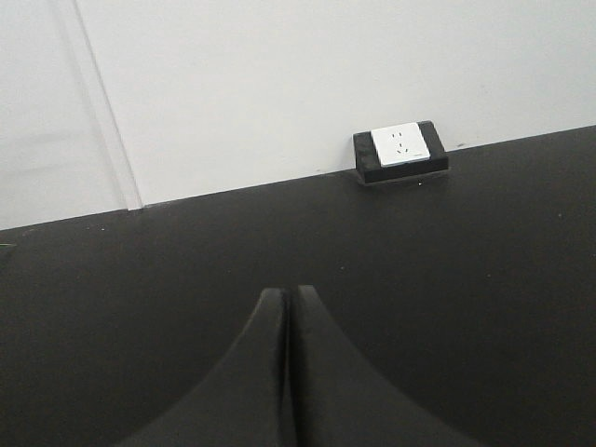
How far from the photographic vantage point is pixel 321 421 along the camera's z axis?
0.207 ft

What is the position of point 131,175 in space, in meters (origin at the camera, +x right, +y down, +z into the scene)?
(-0.287, -0.050, 0.853)

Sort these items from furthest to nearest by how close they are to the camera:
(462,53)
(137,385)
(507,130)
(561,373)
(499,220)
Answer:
(507,130), (462,53), (499,220), (137,385), (561,373)

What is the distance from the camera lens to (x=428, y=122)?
83.4cm

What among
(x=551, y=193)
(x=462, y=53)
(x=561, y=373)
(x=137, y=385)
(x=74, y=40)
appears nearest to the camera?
(x=561, y=373)

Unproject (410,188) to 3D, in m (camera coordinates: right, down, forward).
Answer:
(0.198, -0.023, 0.745)

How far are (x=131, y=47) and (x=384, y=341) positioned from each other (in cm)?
62.1

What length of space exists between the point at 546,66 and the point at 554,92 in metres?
0.053

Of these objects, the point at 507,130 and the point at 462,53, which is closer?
the point at 462,53

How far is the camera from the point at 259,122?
2.741 ft

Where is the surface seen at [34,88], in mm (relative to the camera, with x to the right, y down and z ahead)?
(-426, -192, 785)

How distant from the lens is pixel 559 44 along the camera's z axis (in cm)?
81.4

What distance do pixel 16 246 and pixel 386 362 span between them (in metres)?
0.653

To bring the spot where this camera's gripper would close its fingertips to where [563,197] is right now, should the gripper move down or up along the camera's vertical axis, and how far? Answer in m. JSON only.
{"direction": "up", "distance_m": 0.036}

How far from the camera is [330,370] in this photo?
78 millimetres

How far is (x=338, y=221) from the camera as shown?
2.227ft

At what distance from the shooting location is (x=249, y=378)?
0.249 ft

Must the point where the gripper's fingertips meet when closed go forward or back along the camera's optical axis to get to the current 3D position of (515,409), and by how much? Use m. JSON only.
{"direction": "forward", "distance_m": 0.224}

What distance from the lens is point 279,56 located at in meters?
0.792

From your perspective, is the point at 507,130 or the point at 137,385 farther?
the point at 507,130

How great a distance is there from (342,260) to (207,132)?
15.37 inches

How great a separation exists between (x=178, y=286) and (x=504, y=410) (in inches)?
15.13

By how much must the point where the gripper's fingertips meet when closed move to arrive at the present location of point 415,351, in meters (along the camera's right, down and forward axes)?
(0.114, 0.103, 0.294)

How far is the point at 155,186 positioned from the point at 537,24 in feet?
2.406

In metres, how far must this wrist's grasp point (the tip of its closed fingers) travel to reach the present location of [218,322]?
0.402

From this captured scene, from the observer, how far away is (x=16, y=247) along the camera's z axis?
766 millimetres

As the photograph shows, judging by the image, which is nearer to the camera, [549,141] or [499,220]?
[499,220]
